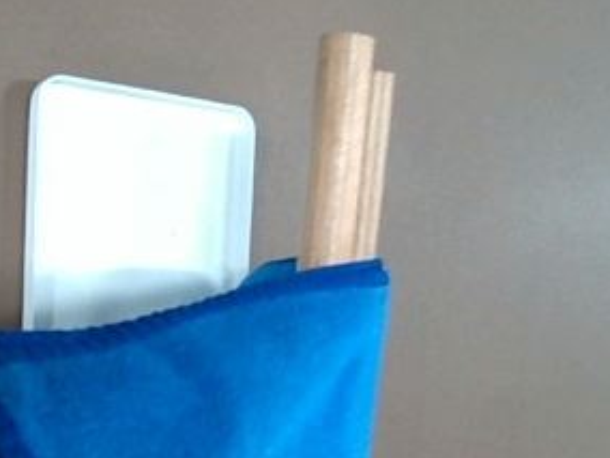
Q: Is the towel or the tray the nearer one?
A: towel
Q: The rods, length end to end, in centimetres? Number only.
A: 6.5
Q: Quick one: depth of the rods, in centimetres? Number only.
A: 24.2
